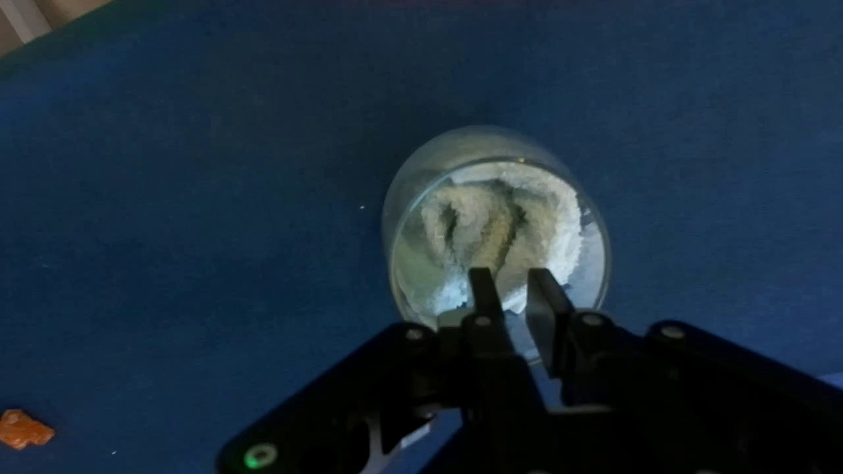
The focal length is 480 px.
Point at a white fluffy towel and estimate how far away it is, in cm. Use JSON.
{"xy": [496, 221], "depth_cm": 17.9}
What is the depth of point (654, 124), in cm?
24.4
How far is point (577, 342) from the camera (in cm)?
12.1
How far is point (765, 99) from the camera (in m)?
0.24
